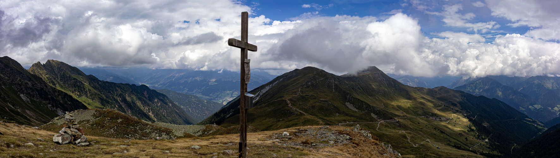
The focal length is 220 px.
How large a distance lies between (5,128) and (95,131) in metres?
40.4

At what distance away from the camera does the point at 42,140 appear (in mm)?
20344

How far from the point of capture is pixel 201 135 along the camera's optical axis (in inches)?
2554

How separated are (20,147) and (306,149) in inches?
1025

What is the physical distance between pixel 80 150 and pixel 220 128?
160 ft

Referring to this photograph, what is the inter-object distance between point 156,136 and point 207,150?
129 ft

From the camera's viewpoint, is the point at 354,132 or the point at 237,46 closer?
the point at 237,46

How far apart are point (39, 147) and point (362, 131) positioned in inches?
1681

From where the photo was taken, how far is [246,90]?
17047 mm

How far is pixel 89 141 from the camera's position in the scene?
79.6 feet

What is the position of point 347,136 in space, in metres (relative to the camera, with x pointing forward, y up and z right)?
(35.94, -9.62, 11.24)

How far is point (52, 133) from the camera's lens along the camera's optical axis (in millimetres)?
26016

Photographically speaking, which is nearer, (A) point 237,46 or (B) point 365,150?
(A) point 237,46

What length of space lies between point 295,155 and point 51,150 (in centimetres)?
2146

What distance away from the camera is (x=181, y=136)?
58.6 metres

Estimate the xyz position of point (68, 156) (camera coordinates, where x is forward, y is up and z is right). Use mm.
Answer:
(17312, -6172, -16900)

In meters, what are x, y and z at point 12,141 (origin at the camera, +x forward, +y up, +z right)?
(17.36, -4.97, -21.40)

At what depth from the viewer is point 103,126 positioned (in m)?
59.3

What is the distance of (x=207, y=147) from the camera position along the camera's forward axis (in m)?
27.5

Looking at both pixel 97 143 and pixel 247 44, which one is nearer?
pixel 247 44

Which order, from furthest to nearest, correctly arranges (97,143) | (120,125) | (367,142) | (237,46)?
(120,125) > (367,142) > (97,143) > (237,46)

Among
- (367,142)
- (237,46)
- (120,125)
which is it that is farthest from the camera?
(120,125)

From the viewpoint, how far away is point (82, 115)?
220ft
